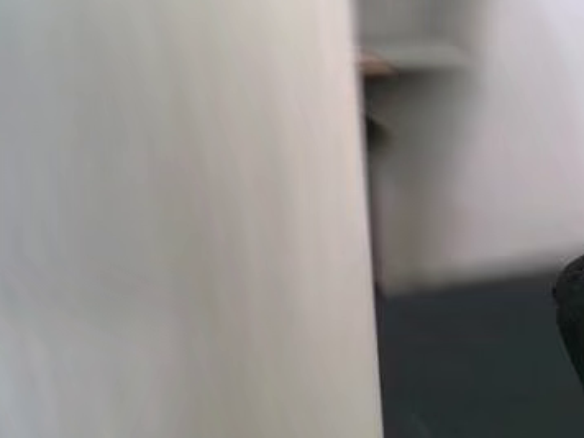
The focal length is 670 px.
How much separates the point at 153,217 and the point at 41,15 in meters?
0.02

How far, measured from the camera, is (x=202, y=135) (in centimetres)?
4.8

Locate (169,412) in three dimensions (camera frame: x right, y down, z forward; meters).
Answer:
(-0.010, 0.016, 0.054)

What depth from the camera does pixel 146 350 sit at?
53mm

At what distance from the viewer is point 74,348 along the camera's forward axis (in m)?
0.05

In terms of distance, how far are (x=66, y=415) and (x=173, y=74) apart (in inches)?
1.15

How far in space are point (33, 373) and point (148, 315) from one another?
0.01m

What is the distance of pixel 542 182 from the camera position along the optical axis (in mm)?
867

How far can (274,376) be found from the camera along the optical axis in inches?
2.12

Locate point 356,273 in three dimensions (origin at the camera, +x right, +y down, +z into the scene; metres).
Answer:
(0.005, 0.004, 0.055)

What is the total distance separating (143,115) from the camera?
48 millimetres

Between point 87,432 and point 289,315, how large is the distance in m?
0.02

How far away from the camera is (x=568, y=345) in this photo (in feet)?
0.30

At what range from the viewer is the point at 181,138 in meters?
0.05

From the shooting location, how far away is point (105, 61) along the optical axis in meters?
0.05

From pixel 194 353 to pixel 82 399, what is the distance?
0.034 ft

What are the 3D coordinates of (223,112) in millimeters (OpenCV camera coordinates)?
(-5, -8, 48)
